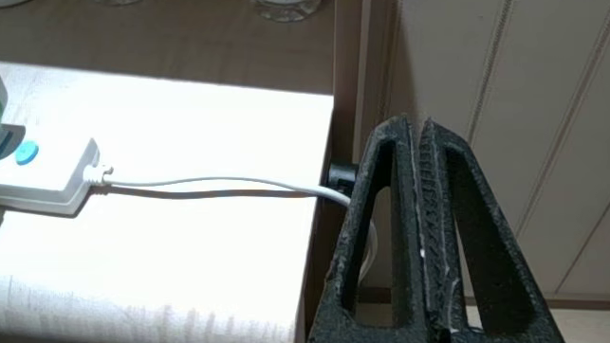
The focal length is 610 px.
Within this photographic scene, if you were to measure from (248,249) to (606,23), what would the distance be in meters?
0.469

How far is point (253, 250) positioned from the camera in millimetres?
380

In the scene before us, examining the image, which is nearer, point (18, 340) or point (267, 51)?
point (18, 340)

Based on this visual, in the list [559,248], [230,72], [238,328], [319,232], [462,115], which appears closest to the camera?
[238,328]

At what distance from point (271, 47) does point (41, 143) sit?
19.3 cm

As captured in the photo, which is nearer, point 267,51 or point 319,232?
point 319,232

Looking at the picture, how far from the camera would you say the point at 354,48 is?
405mm

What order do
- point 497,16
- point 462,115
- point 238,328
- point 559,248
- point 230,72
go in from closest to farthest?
1. point 238,328
2. point 230,72
3. point 497,16
4. point 462,115
5. point 559,248

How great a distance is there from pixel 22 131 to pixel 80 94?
72 millimetres

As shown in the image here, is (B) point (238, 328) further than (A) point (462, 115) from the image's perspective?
No

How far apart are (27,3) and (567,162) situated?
25.49 inches

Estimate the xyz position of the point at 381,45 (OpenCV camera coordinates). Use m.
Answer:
(0.087, -0.140, 0.678)

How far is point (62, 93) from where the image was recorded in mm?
480

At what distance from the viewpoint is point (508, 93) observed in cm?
70.9

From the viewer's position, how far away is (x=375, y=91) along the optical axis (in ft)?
2.396

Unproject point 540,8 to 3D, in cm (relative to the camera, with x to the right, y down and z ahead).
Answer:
(24.4, -17.0, 61.4)

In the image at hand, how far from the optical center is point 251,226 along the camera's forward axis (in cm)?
39.2

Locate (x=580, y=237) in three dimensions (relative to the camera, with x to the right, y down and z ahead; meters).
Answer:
(0.427, 0.102, 0.919)

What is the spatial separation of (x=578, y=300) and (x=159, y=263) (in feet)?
3.021

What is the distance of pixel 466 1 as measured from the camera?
0.620 metres

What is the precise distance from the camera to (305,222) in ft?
1.278

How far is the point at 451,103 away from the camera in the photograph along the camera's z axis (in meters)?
0.731

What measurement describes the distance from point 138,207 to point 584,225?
71.6cm
